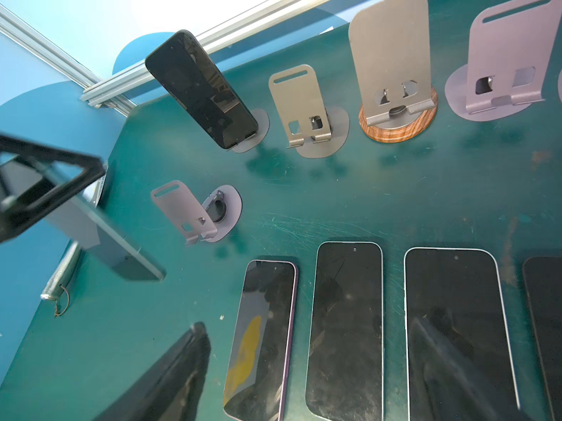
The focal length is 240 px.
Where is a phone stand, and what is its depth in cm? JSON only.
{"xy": [493, 88], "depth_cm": 22.6}
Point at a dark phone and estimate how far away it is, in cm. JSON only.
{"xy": [260, 351], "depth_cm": 25.8}
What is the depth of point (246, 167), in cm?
38.6
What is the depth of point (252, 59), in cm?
51.5
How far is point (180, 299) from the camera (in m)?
0.340
